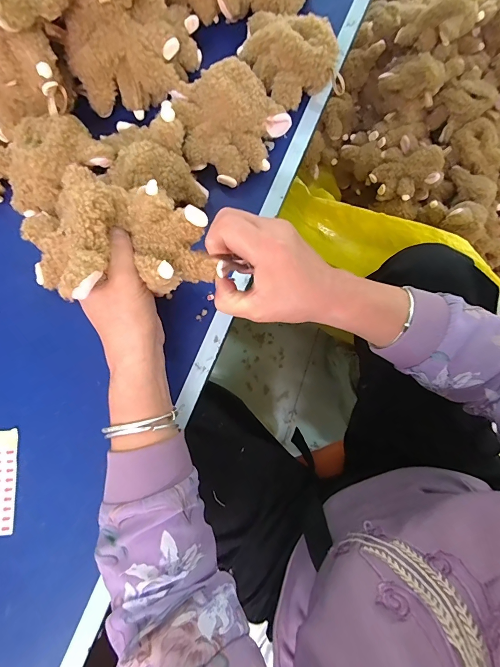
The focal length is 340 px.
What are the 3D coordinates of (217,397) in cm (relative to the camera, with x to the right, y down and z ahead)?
(-4.8, 9.5, 50.7)

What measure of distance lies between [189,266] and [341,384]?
2.195ft

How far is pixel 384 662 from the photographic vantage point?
201mm

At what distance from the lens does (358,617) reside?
9.14 inches

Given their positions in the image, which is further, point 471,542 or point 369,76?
point 369,76

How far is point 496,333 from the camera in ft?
1.07

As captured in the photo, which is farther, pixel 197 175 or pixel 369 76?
pixel 369 76

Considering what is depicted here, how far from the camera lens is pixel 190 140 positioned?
1.224 ft

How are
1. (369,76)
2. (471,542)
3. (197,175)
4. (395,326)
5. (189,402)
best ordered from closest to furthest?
(471,542) < (395,326) < (189,402) < (197,175) < (369,76)

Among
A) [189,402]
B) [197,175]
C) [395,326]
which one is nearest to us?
[395,326]

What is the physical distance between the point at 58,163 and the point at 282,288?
27.3 centimetres

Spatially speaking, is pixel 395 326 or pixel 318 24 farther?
pixel 318 24

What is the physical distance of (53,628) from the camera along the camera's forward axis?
1.066 feet

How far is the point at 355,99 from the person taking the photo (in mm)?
719

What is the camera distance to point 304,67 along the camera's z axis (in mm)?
376

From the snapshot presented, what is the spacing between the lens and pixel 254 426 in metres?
0.55

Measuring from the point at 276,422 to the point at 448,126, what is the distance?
2.383 feet

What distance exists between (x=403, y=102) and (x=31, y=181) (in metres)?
0.67

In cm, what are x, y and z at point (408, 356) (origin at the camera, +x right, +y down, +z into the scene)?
(15.9, 2.3, 34.3)

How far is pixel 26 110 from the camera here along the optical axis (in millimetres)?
389

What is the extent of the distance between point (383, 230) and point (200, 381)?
40.0 cm

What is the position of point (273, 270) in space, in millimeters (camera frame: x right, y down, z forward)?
(19, -50, 269)

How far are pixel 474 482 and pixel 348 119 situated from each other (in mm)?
702
